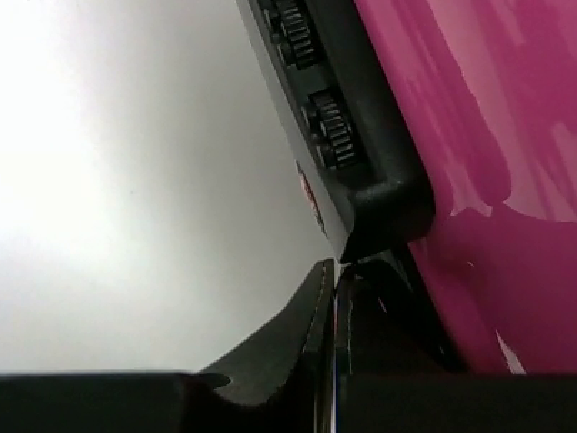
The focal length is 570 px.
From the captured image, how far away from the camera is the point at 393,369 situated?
7.9 centimetres

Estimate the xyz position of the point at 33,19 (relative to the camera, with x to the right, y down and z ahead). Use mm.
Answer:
(-111, -87, 260)

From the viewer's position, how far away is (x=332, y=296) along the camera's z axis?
11.9 centimetres

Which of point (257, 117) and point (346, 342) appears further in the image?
point (257, 117)

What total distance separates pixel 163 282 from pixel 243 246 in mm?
36

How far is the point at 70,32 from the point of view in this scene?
0.842 ft

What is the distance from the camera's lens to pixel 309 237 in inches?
9.22

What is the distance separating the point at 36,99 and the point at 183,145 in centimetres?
6.9

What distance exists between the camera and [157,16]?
0.251m

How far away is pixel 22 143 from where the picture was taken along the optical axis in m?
0.256

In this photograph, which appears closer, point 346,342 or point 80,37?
point 346,342

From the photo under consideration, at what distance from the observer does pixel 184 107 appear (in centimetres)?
24.6

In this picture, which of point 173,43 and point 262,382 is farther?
point 173,43

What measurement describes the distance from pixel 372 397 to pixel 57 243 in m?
0.239

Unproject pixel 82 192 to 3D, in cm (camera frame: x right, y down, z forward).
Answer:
(-8.6, -1.0, 25.0)

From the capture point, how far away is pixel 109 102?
25.1cm

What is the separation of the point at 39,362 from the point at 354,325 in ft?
0.624

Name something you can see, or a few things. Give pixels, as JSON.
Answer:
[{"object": "black dial lock", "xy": [314, 97]}]
